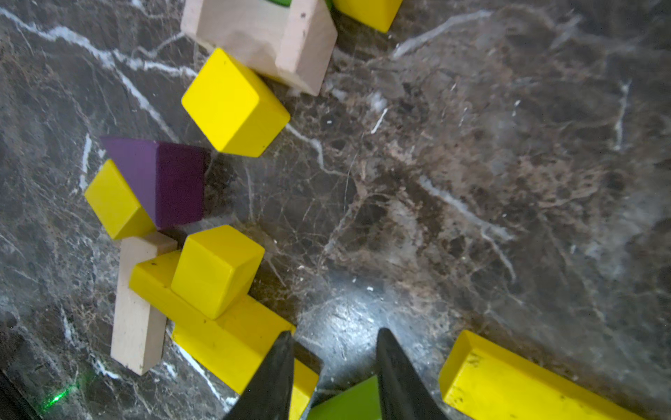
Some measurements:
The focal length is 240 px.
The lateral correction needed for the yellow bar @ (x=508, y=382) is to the right.
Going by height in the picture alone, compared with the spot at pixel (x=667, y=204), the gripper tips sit lower.
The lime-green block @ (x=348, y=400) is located 5.4cm from the end effector's fingertips.
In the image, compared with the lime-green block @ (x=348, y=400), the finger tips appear higher.
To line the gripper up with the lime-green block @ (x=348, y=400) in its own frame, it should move 0.7cm to the right and 5.3cm down.
